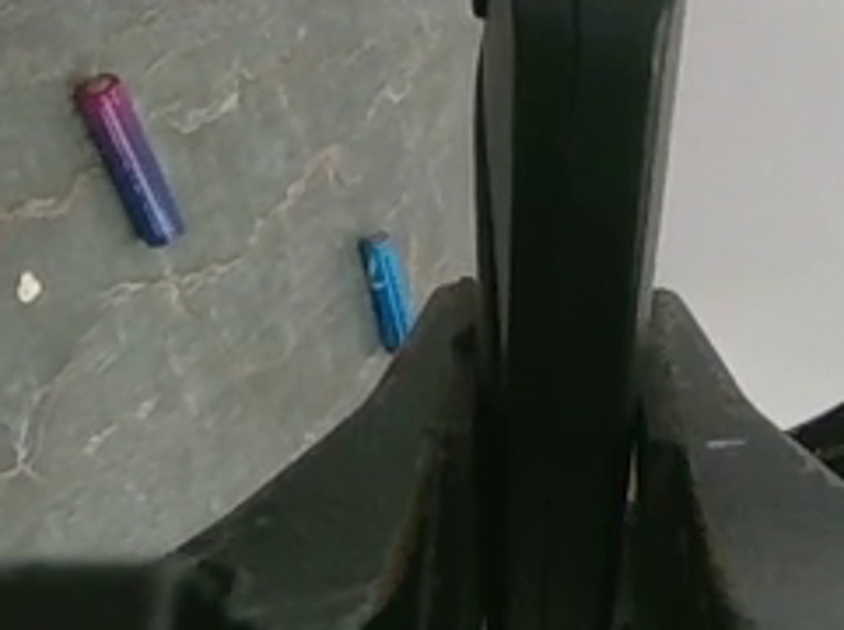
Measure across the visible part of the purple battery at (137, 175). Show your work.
Actual size ≈ 4.4 cm
Edge pixels: (93, 77), (167, 243)
Size in the image = √((167 - 93)² + (243 - 77)²) = 182 px
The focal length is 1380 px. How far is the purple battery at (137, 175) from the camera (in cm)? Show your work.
Depth = focal length × actual size / size in the image = 1380 × 4.4 / 182 = 33.4 cm
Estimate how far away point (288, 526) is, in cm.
8.5
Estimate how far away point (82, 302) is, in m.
0.30
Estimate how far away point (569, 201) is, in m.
0.09
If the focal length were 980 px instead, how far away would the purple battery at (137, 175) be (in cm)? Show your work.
Depth = focal length × actual size / size in the image = 980 × 4.4 / 182 = 23.7 cm
